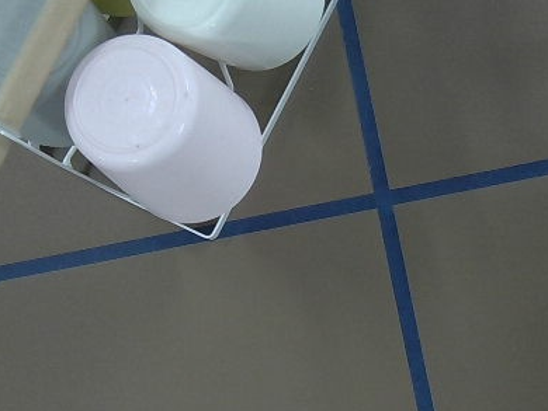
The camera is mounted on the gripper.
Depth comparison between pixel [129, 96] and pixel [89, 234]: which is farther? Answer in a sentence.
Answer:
That would be pixel [89, 234].
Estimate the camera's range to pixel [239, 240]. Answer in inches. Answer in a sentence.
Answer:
I'd estimate 16.4 inches.
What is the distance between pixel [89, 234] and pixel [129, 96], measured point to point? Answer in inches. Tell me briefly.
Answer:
Roughly 7.2 inches in a straight line.
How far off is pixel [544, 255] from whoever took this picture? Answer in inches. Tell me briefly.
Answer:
15.8 inches.
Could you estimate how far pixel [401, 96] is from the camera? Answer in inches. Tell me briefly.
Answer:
Approximately 16.6 inches.
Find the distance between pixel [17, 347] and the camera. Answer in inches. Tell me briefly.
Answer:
Maybe 16.4 inches.
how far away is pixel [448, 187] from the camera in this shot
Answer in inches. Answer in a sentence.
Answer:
It's roughly 16.2 inches from the lens.
